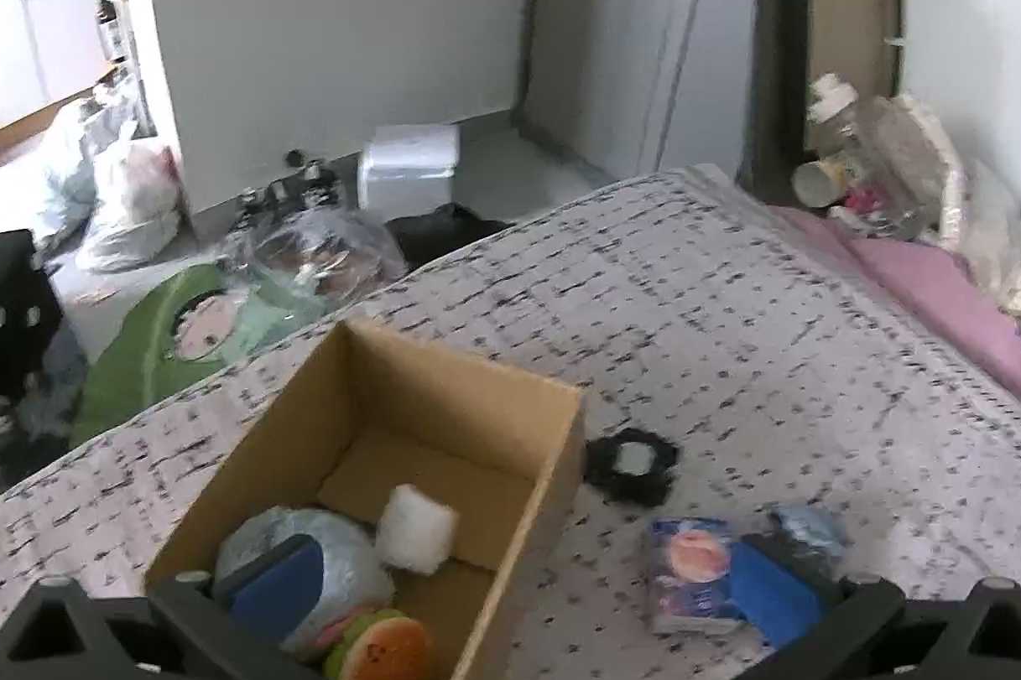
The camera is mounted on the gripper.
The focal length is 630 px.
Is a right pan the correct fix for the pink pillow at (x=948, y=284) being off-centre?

yes

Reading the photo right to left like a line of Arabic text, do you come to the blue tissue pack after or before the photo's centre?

before

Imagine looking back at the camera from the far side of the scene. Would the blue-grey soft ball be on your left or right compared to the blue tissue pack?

right

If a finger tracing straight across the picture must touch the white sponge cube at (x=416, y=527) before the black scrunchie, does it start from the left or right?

left

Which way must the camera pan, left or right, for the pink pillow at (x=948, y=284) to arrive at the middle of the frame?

right

